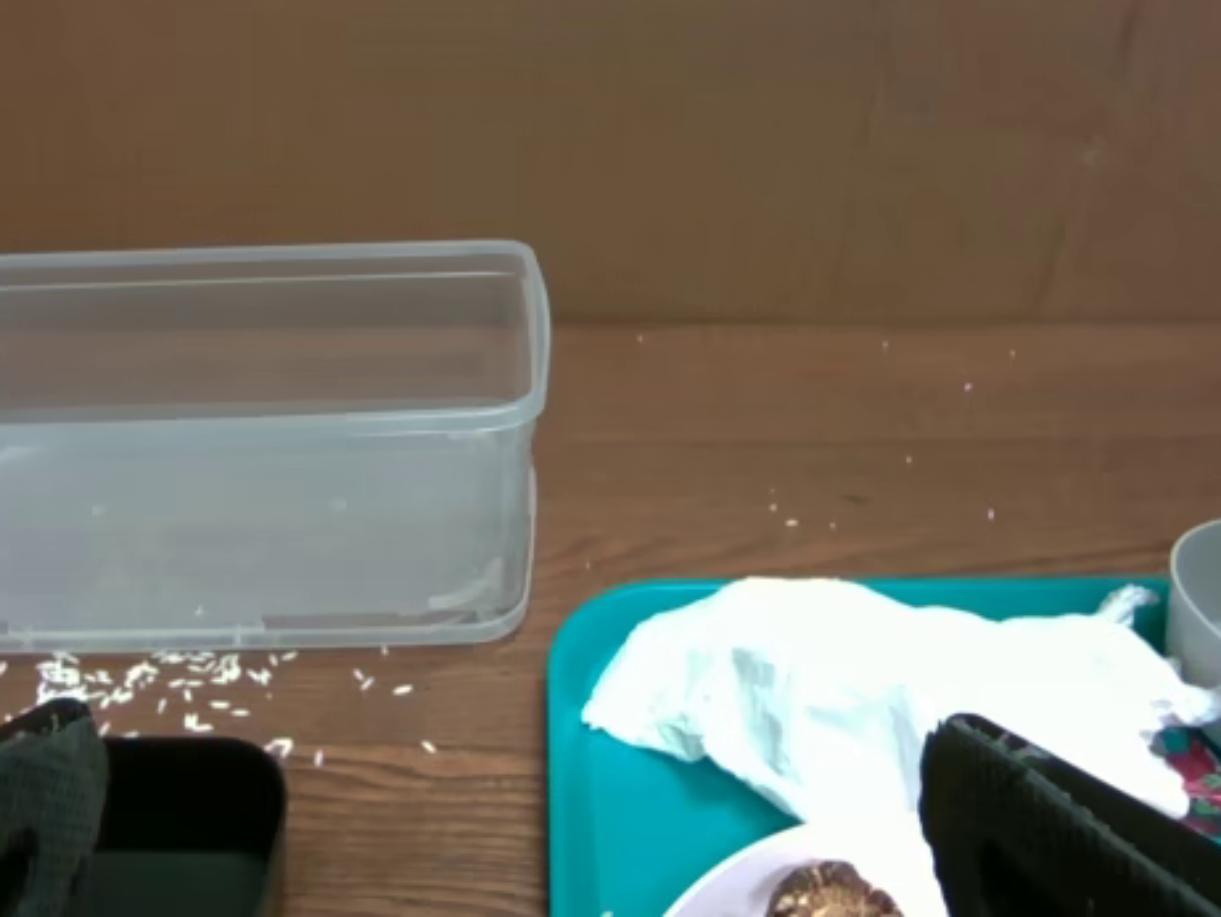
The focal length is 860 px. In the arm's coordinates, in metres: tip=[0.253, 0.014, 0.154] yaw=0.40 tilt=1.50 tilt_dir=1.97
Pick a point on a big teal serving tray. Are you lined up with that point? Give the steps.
Big teal serving tray: at (654, 815)
Going straight down, the gripper lands: below the image
Error right in the image ≈ 0.041 m
Error up in the image ≈ 0.108 m
Image right, in the arm's axes = (cos(yaw), sin(yaw)) = (cos(0.40), sin(0.40)) = (0.921, 0.389)
Image up, in the arm's axes = (-sin(yaw), cos(yaw)) = (-0.389, 0.921)
Move = error right × image right + error up × image up = 0.041 × (0.921, 0.389) + 0.108 × (-0.389, 0.921) = (-0.004, 0.115) m
New position = tip + move = (0.253, 0.014) + (-0.004, 0.115) = (0.249, 0.129) m
Distance to move = √((-0.004)² + 0.115²) = 0.115 m
Lined up (within 0.02 m)? 0.115 ≥ 0.02, so no
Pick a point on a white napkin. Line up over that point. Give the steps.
White napkin: at (794, 680)
Going straight down, the gripper lands: below the image
Error right in the image ≈ 0.084 m
Error up in the image ≈ 0.126 m
Image right, in the arm's axes = (cos(yaw), sin(yaw)) = (cos(0.40), sin(0.40)) = (0.921, 0.389)
Image up, in the arm's axes = (-sin(yaw), cos(yaw)) = (-0.389, 0.921)
Move = error right × image right + error up × image up = 0.084 × (0.921, 0.389) + 0.126 × (-0.389, 0.921) = (0.028, 0.149) m
New position = tip + move = (0.253, 0.014) + (0.028, 0.149) = (0.281, 0.163) m
Distance to move = √(0.028² + 0.149²) = 0.152 m
Lined up to begin with (within 0.02 m)? 0.152 ≥ 0.02, so no
